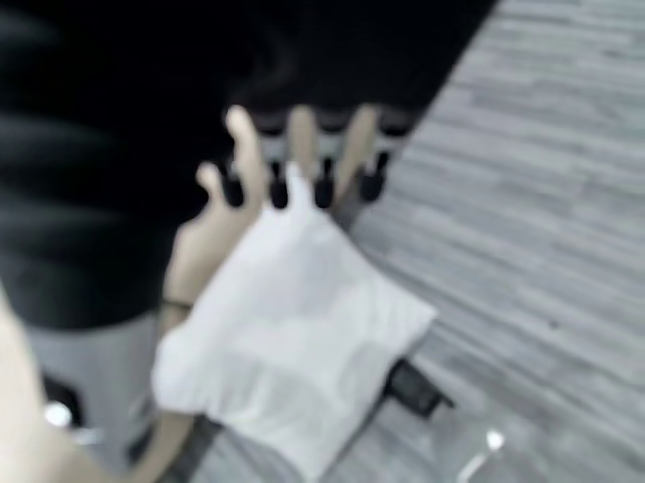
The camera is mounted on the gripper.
From the camera, how far is the spot at pixel (343, 329)? No need to be exact. Tell me briefly. Somewhere near 533 mm.
How far does the camera sit from the spot at pixel (325, 50)? No need to be exact. Tell me briefly. About 69 mm.
How far off is the spot at pixel (554, 344) from whoever took this picture? No need to be exact. Answer in a sentence. I'd say 530 mm.
I want to know how far the spot at pixel (554, 344) is from the spot at pixel (343, 329). No need to be exact. Answer in a sentence. My estimate is 352 mm.
How far back from the lens is the spot at pixel (29, 343)? No need to be exact. Tell me briefly. Estimated at 65 mm.
